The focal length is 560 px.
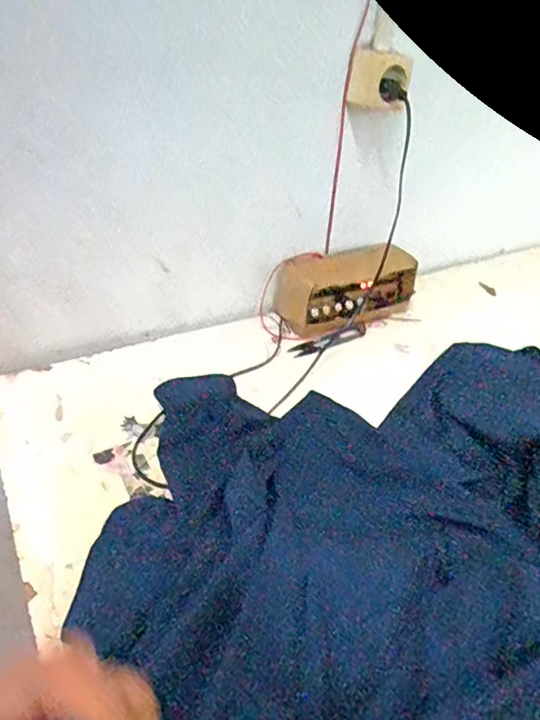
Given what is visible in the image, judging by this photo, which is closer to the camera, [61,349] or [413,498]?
[413,498]

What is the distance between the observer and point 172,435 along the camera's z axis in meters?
0.53

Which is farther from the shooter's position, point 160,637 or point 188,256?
point 188,256

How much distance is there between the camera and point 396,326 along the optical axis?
748 millimetres

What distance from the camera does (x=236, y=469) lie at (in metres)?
0.49

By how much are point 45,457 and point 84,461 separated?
1.57 inches

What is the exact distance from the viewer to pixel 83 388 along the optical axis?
61.7cm

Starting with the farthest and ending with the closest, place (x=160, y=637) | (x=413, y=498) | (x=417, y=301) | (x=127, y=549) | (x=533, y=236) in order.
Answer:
(x=533, y=236), (x=417, y=301), (x=413, y=498), (x=127, y=549), (x=160, y=637)

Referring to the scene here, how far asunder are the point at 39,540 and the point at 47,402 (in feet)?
0.56

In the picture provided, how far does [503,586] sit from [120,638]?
0.27 m

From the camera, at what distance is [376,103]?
2.098 feet

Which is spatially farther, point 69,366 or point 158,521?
point 69,366

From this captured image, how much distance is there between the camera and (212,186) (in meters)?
0.64

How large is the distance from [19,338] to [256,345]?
0.27 m

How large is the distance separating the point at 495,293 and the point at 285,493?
53.4cm

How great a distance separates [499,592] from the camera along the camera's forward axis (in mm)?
399

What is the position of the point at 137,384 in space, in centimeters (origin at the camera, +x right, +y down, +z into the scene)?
(-14.9, 2.8, 62.3)

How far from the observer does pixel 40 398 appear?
1.962ft

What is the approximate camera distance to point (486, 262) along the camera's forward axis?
89.8 cm

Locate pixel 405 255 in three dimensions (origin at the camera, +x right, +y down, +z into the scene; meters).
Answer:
(0.176, -0.135, 0.723)

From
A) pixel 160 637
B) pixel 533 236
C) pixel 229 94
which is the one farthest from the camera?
pixel 533 236

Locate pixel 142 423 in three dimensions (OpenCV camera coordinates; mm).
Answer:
(-135, 67, 587)

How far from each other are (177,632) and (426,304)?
0.56 m
